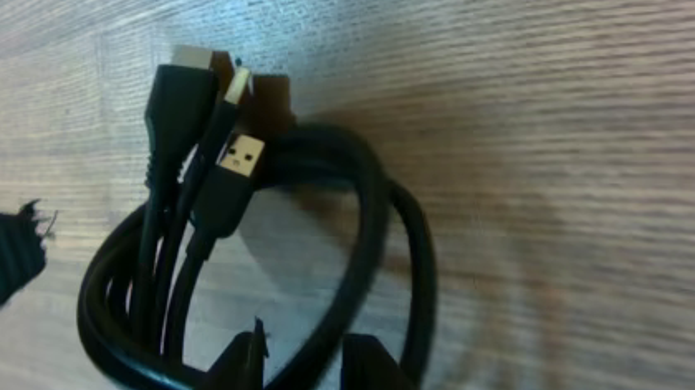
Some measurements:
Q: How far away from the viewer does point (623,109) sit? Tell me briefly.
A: Looks like 0.123m.
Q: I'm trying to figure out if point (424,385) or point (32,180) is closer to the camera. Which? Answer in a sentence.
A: That would be point (424,385).
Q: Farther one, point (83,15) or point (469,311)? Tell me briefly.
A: Probably point (83,15).
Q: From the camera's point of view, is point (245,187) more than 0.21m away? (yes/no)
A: No
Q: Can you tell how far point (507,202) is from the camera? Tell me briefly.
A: Roughly 0.139m.
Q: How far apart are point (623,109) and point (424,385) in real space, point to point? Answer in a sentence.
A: That's roughly 0.091m.
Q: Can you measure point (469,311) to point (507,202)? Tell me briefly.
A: 0.032m
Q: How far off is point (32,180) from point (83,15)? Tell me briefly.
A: Roughly 0.090m.
